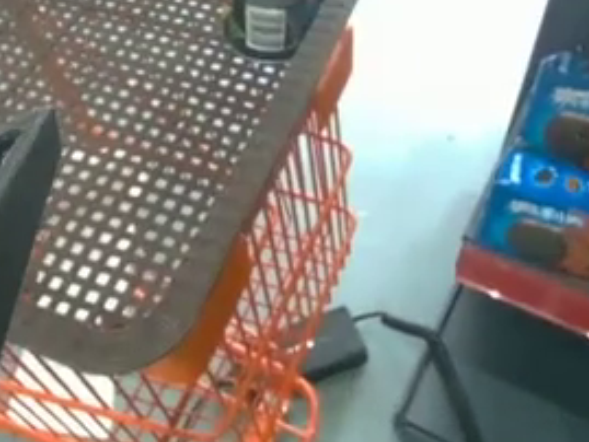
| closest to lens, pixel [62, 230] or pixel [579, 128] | pixel [62, 230] |
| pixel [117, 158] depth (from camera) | 408 mm |
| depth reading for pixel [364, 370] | 1040 mm |
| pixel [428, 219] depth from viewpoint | 1252 mm |
